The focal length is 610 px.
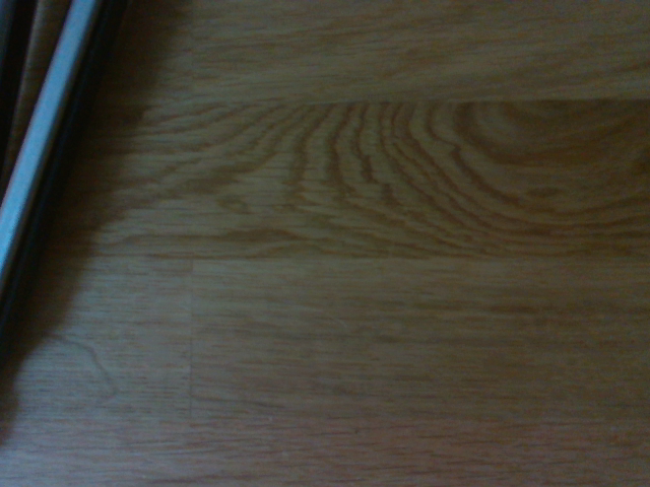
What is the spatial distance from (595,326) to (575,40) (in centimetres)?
10.0

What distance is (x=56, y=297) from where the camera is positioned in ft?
0.718

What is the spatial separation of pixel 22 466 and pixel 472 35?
0.218 m

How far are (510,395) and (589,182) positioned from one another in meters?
0.078

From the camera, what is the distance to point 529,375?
21.3 centimetres

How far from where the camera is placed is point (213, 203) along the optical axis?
0.218 metres

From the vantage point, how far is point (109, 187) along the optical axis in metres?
0.219

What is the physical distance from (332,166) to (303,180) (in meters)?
0.011

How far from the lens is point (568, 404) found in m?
0.212

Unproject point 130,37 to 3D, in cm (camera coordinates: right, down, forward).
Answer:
(-6.9, -7.1, 22.0)

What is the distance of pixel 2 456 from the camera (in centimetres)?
21.7

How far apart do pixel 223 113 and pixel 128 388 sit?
0.102 meters

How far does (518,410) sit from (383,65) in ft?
0.422

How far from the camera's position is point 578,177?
8.45 inches

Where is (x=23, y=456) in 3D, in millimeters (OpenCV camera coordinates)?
(-105, 76, 217)

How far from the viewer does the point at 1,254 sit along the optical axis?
208mm

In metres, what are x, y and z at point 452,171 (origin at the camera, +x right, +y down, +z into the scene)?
(0.044, -0.023, 0.216)

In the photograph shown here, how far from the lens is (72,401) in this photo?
0.217m
